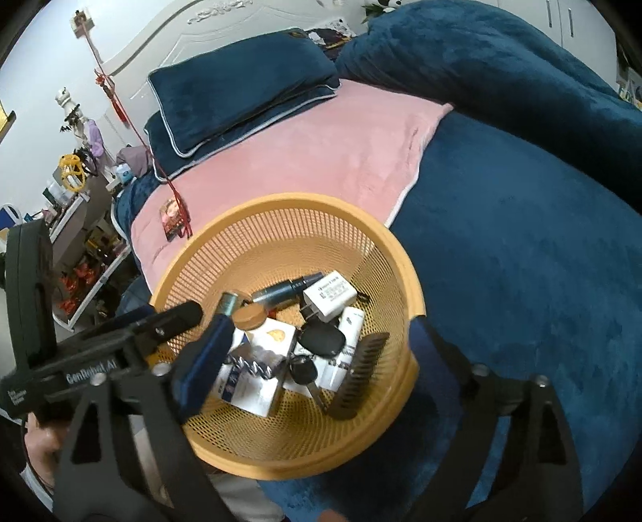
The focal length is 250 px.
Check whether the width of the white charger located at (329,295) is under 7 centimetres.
yep

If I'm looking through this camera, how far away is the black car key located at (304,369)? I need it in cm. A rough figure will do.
21

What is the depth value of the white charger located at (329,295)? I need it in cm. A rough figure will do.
24

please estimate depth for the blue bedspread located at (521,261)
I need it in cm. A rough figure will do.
23

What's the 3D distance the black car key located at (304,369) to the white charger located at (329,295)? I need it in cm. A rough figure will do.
8

